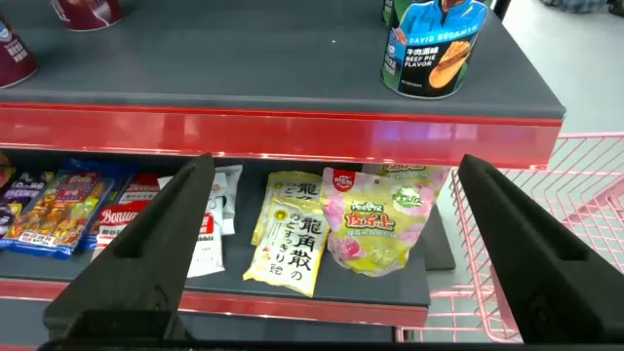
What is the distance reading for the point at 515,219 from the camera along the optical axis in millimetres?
90

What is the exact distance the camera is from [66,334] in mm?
61

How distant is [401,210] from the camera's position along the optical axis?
486 mm

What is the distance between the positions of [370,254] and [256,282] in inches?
8.33

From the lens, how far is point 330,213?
1.740 ft

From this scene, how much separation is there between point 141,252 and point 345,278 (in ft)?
1.80

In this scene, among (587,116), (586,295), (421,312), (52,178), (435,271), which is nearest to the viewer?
(586,295)

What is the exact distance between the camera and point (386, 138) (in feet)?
0.82

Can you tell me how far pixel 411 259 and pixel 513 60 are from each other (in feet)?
1.38

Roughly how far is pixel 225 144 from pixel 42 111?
0.16 m

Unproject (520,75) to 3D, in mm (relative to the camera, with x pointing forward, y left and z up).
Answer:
(265, -176, 82)

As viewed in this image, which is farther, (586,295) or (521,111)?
(521,111)

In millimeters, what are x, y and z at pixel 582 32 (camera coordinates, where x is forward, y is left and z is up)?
(2310, -1979, 1023)

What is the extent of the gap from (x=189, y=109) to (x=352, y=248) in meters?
0.39

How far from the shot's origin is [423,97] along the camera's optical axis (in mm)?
247

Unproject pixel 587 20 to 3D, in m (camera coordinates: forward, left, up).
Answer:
(2.416, -2.104, 1.157)

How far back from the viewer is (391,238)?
1.711 ft

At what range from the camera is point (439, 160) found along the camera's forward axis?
0.840ft

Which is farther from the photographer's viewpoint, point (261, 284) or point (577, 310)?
point (261, 284)

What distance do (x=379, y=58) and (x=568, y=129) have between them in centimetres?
191.4

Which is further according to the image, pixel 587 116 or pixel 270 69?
pixel 587 116

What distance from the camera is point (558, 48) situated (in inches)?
86.34

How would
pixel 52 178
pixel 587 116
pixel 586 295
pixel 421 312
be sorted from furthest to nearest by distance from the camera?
pixel 587 116 > pixel 52 178 > pixel 421 312 > pixel 586 295
